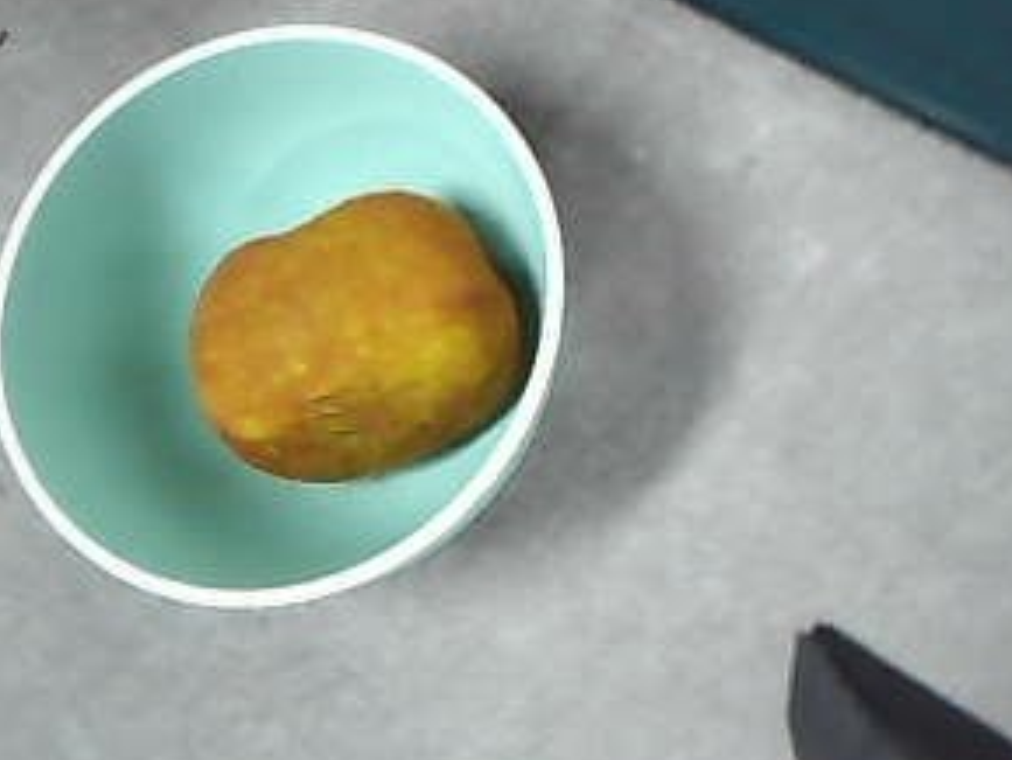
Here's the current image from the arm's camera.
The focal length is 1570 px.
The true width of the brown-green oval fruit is 6.3 centimeters.
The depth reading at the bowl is 34.6 centimeters.
